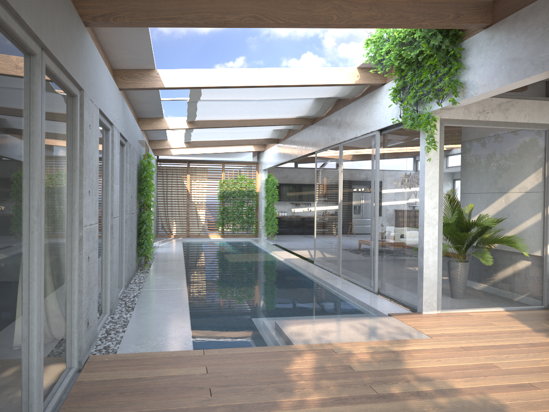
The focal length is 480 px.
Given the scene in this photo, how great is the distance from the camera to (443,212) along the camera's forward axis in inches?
257

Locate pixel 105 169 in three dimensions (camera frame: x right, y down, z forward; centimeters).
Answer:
(-213, -46, 599)

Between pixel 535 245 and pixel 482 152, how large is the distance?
5.17 ft

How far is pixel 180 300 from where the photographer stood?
7151 millimetres

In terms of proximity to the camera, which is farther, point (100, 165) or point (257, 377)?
point (100, 165)

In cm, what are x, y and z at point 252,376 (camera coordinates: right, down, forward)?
(-19, 146, 408)

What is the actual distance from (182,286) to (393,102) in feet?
15.3

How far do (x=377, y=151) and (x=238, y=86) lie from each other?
8.39 ft

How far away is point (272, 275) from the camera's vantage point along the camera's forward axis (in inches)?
399

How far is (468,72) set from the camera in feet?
17.9

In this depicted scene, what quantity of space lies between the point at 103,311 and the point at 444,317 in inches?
172

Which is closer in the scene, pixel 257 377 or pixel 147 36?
pixel 257 377

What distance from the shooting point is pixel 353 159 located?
9052 mm

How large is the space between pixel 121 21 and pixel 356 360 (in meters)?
3.83

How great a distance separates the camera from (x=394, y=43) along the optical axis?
617 centimetres

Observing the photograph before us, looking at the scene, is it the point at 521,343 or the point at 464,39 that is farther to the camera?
the point at 464,39

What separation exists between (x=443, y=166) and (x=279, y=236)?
13.9m

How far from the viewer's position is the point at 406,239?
7.12 m

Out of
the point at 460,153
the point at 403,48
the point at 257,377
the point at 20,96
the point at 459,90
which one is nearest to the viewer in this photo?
the point at 20,96

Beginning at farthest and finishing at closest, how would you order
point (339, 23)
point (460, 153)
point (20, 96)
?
point (460, 153) → point (339, 23) → point (20, 96)

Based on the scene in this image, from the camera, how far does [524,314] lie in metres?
6.47

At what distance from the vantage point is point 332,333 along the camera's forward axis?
5.46 metres

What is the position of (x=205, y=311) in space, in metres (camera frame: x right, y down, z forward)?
(-0.99, 1.51, 6.81)
